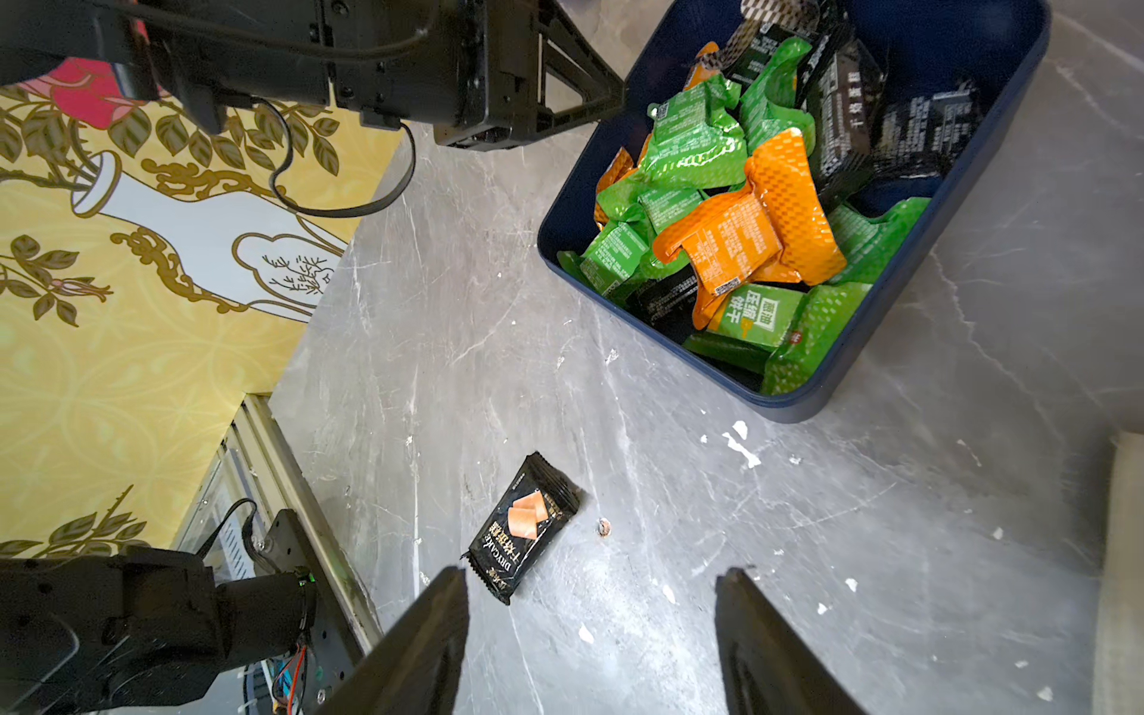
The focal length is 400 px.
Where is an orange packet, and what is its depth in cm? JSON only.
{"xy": [780, 182], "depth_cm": 19.9}
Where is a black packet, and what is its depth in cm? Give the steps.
Position in the image: (502, 555)
Edges: (494, 508), (546, 546)
Span in the image = √((546 - 494)² + (546 - 508)²) = 64 px
Actual span ≈ 4.5 cm
Distance from the camera = focal length · actual span / span in the image = 400 · 4.5 / 64 = 28.1 cm
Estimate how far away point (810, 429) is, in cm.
21.1
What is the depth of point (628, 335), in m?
0.278
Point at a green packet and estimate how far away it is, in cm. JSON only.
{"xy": [828, 308], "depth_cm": 19.8}
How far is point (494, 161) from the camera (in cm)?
39.9
